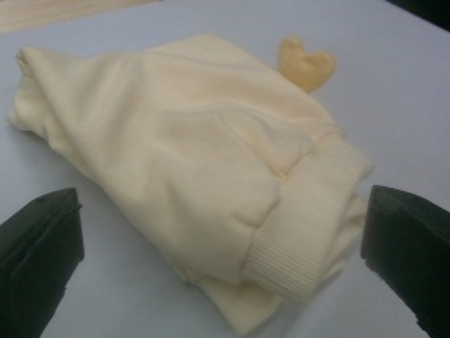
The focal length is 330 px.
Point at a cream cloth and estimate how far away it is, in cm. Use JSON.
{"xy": [218, 158], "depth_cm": 15.3}
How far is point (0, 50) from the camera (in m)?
0.263
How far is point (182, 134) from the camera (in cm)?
17.3
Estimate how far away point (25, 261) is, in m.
0.067
